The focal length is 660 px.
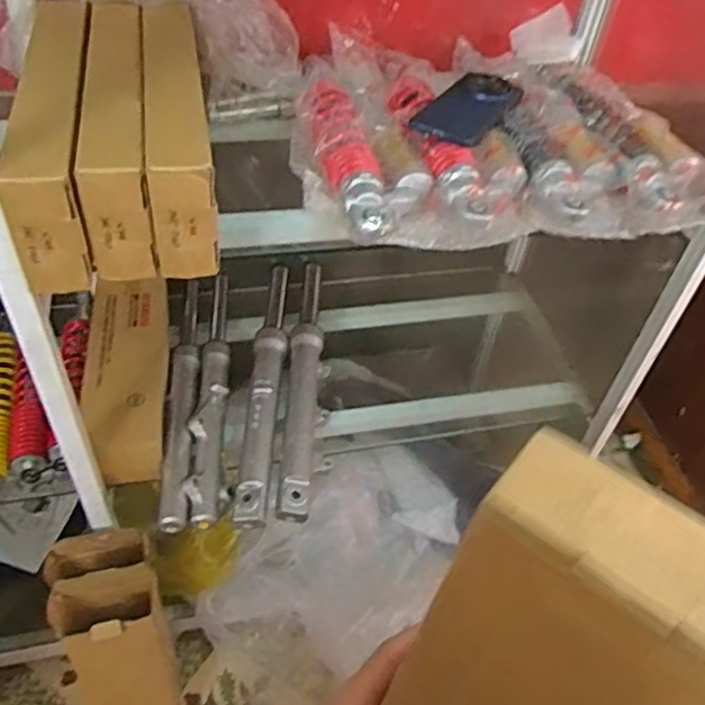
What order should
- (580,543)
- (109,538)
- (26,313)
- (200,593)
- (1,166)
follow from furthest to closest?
1. (200,593)
2. (109,538)
3. (26,313)
4. (1,166)
5. (580,543)

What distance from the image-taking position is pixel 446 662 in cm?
30.7

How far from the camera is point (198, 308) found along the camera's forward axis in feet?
3.51

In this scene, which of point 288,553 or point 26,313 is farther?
point 288,553

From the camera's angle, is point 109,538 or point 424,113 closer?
point 424,113

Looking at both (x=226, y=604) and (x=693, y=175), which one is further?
(x=226, y=604)

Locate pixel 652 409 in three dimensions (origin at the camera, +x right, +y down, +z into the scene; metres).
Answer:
(0.667, 0.127, 1.460)

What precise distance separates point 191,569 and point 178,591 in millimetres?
50

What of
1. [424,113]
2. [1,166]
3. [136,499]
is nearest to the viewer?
[1,166]

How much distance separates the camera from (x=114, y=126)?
0.56 m

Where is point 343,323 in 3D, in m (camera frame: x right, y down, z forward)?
(-0.015, -0.049, 1.102)

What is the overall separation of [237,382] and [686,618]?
87.7 centimetres

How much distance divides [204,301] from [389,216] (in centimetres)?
53.0

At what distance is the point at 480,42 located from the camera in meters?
0.95

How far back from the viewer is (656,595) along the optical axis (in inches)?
8.68

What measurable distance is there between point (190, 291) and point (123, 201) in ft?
1.80

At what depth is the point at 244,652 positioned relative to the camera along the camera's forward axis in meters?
1.14

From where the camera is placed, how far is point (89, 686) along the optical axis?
1.10m

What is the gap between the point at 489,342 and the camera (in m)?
1.34

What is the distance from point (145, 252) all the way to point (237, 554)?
2.128ft

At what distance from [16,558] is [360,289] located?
76.4 centimetres

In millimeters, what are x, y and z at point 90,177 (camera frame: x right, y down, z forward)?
(-208, -139, 522)

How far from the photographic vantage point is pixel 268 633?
3.764 feet
